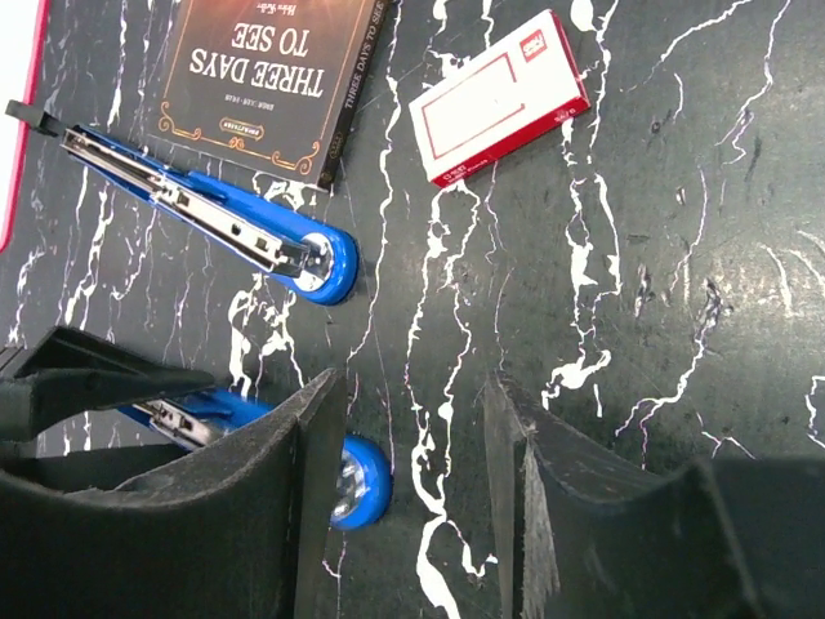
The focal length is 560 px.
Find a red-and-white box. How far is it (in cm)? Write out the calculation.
Location: (511, 96)
Endpoints: (418, 142), (571, 57)
Size in pixels = √((571 − 418)² + (142 − 57)²) = 175 px
Actual size ≈ 6.8 cm
Distance = focal length × actual size ÷ size in pixels = 560 × 6.8 ÷ 175 = 21.8 cm
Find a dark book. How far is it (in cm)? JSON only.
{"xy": [268, 61], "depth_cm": 30.0}
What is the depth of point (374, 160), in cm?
26.4
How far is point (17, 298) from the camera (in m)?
0.50
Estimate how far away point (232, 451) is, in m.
0.09
